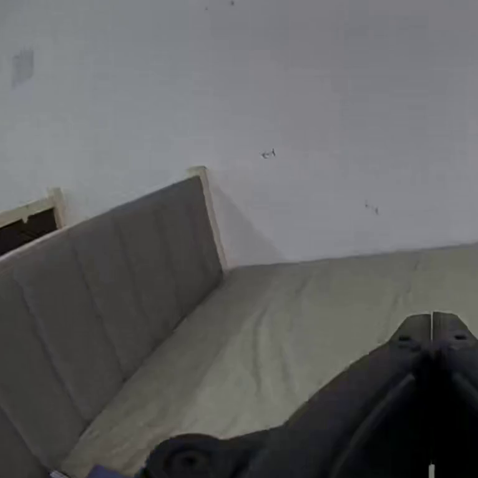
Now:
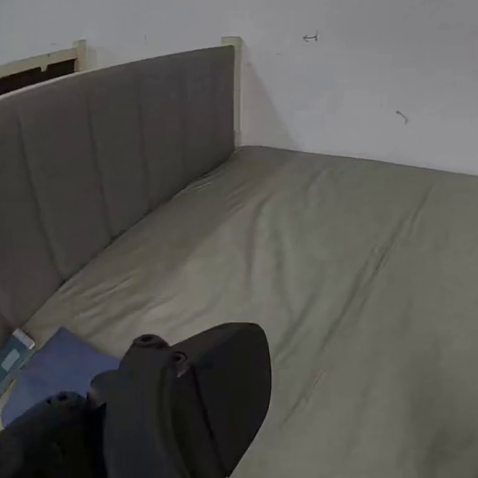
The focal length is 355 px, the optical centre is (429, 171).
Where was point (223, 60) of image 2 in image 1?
[192, 192]
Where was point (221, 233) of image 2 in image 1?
[226, 357]
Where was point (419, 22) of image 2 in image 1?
[364, 117]
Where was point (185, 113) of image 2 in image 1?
[168, 249]
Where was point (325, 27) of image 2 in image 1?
[280, 141]
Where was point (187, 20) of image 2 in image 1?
[151, 157]
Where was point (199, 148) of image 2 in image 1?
[188, 279]
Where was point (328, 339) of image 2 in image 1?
hidden
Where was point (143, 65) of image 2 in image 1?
[119, 212]
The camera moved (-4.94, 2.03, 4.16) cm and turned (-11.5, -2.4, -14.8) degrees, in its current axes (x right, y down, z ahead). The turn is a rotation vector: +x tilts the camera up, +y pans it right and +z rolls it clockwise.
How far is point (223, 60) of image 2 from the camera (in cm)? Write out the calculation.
Same point in image 1: (192, 192)
Lens distortion: too large to triangulate
Depth ~ 93.4 cm
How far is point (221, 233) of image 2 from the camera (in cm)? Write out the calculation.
Same point in image 1: (226, 357)
Lens distortion: too large to triangulate
Depth ~ 66.3 cm
